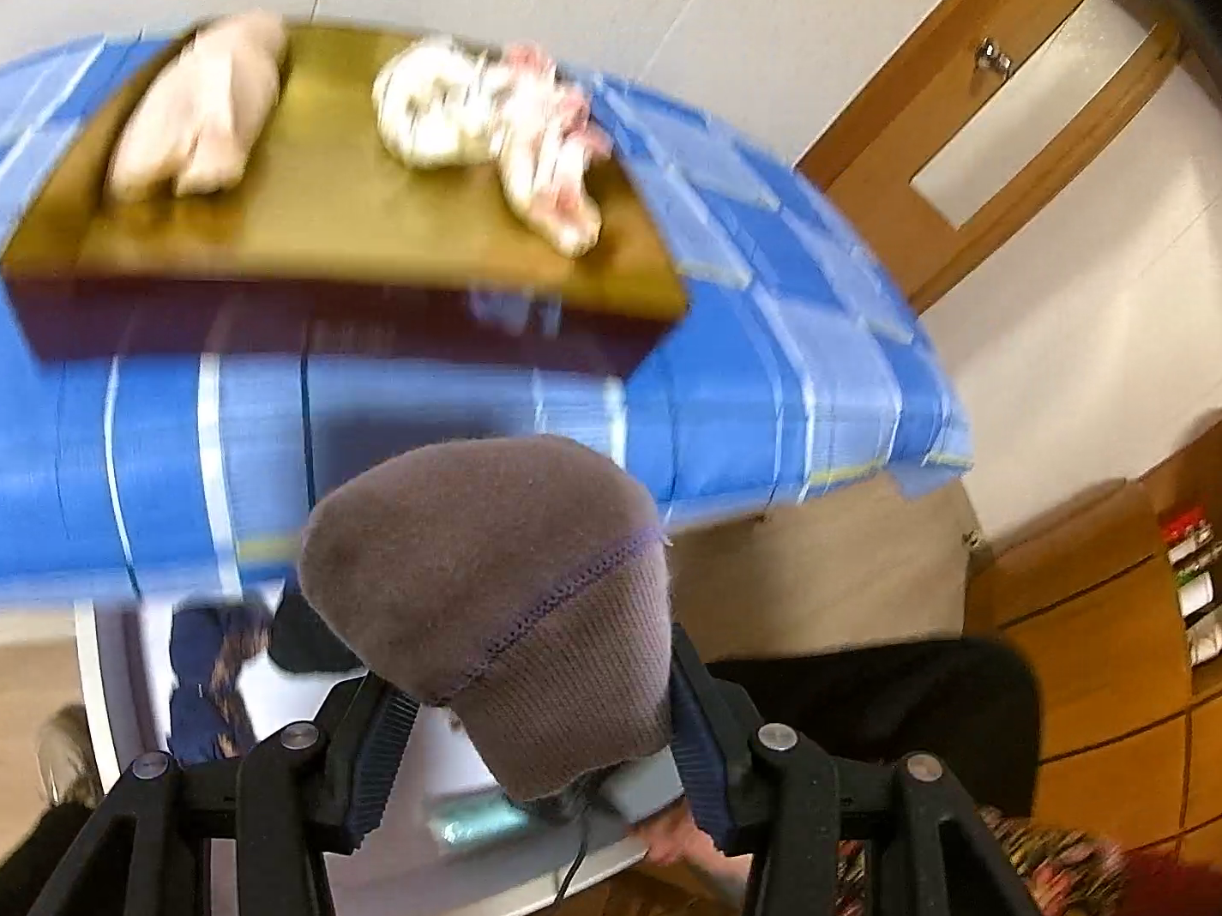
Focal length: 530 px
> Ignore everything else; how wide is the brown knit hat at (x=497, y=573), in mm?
56 millimetres.
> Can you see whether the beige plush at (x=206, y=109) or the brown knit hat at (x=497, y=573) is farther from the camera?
The beige plush.
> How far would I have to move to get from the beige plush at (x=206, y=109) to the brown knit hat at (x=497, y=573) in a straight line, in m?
0.257 metres.
